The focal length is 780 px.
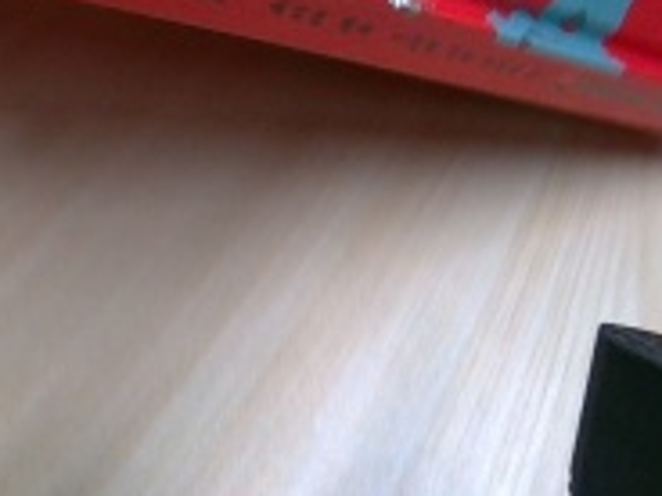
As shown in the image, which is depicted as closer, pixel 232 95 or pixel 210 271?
pixel 210 271

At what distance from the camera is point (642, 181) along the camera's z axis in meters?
0.21

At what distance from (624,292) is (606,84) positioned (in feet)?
0.14

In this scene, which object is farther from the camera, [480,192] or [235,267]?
[480,192]

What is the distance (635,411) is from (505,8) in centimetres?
8.8

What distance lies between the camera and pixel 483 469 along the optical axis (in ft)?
0.48

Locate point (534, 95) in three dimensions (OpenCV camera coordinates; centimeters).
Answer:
(3.8, -2.9, 16.6)

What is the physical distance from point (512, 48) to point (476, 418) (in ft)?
0.22

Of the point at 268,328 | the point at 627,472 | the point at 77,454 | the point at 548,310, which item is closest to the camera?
the point at 627,472

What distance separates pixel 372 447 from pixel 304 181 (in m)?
0.06

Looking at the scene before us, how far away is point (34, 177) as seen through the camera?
0.503ft

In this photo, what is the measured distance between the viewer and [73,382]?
0.427ft

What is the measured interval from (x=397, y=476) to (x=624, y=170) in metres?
0.11

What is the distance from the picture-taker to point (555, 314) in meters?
0.17

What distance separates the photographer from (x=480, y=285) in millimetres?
172

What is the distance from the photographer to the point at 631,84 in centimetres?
17.5

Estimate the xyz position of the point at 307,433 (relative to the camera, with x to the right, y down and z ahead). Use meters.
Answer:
(-0.004, 0.033, 0.139)

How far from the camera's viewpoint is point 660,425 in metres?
0.09

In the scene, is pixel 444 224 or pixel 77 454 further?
pixel 444 224

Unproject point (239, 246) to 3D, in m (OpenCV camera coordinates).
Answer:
(-0.019, 0.000, 0.159)

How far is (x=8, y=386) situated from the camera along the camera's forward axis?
12.6cm

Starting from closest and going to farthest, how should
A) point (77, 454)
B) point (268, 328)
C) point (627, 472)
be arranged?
point (627, 472), point (77, 454), point (268, 328)
